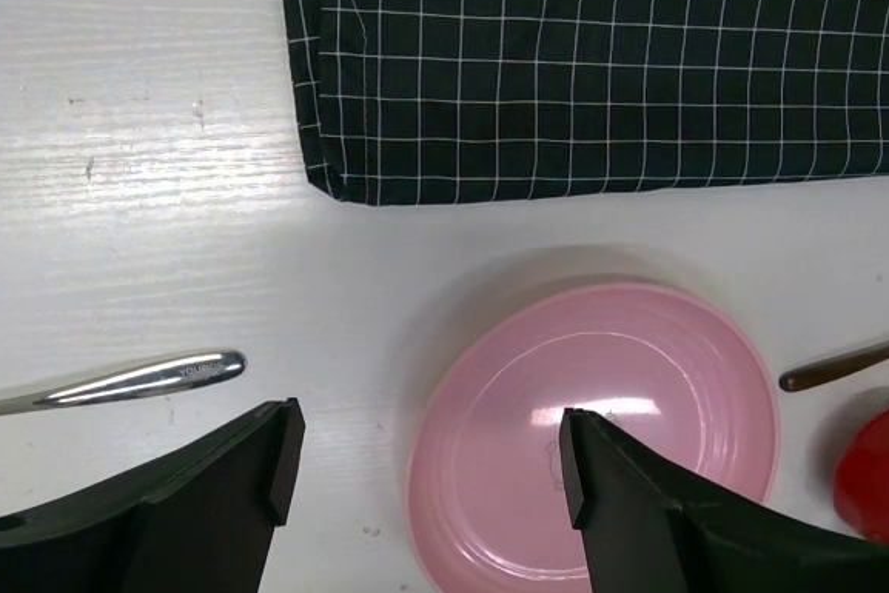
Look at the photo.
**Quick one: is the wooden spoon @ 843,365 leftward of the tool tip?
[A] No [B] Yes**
A

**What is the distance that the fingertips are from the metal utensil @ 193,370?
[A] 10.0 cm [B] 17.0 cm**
B

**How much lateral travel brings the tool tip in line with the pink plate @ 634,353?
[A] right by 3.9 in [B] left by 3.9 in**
A

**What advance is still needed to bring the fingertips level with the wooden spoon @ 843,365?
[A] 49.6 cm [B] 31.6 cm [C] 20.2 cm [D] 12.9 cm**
D

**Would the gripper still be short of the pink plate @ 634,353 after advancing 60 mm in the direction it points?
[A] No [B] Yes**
B

